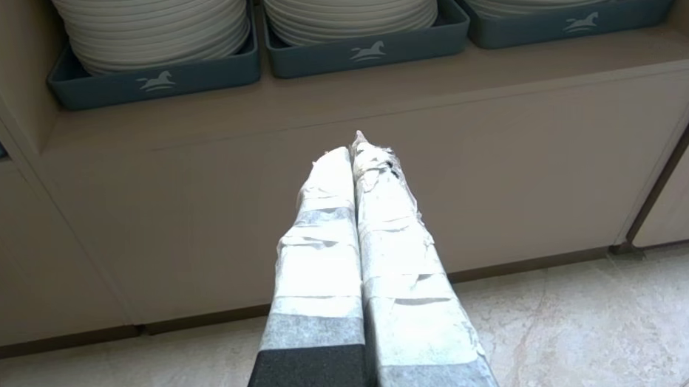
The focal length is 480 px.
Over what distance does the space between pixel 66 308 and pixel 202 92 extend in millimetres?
400

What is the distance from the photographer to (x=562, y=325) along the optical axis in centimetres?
77.0

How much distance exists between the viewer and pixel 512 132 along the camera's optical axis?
0.608 meters

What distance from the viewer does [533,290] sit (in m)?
0.810

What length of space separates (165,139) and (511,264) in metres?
0.590

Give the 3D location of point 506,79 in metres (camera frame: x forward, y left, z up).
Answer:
(0.569, -0.189, 0.135)

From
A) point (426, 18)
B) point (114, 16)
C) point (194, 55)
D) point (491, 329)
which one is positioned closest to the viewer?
point (114, 16)

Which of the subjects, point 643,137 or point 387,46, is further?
point 643,137

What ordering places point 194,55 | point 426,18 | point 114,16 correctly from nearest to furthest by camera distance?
point 114,16 → point 194,55 → point 426,18

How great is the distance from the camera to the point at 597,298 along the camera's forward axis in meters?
0.800

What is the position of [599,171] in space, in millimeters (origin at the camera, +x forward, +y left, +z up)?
(690, -358, 31)

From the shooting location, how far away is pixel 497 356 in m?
0.738

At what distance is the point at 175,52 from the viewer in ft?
1.810

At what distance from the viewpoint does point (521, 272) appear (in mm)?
834

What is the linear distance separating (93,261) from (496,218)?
57.7cm

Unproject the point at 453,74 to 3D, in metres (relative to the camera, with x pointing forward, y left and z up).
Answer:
(0.580, -0.131, 0.145)

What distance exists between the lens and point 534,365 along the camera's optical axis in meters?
0.727

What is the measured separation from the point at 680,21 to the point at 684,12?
1.2 centimetres

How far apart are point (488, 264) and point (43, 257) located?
2.185 ft

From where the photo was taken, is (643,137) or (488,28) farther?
(643,137)

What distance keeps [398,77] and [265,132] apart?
0.175m

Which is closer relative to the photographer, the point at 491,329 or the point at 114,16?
the point at 114,16

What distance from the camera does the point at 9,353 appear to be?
743 millimetres
